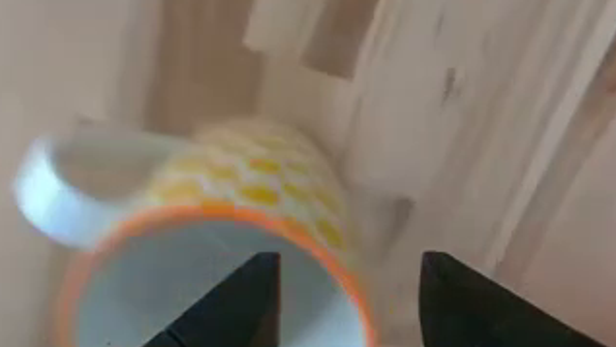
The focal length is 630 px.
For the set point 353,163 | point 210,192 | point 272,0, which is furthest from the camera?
point 353,163

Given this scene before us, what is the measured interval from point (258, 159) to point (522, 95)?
0.381ft

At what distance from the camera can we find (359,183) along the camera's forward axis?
0.855 feet

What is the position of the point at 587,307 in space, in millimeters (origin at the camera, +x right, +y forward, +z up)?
(125, 281, -60)

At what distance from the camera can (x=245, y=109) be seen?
25.0 cm

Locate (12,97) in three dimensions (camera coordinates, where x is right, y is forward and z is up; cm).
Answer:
(-11.9, 25.1, 3.0)

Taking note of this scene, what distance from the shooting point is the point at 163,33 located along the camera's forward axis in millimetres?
239

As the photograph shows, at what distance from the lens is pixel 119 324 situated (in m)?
0.172

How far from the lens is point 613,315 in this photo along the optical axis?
0.282 metres

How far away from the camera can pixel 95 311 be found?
0.165m

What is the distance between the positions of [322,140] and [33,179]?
118 mm

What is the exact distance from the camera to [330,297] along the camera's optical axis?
17.2 centimetres

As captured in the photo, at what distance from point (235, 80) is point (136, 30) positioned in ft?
0.138

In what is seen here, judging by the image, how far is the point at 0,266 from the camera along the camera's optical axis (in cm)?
28.3

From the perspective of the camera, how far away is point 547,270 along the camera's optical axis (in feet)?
0.899

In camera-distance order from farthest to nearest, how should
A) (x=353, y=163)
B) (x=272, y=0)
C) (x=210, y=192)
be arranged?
(x=353, y=163), (x=272, y=0), (x=210, y=192)

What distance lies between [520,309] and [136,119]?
199mm

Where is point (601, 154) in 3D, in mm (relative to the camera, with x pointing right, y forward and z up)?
(118, 252, 8)

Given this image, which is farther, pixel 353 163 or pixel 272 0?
pixel 353 163

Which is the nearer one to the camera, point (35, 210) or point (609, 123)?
point (35, 210)

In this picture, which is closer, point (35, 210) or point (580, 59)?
point (35, 210)

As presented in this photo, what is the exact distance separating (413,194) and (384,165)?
18 millimetres

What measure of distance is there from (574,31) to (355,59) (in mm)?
82
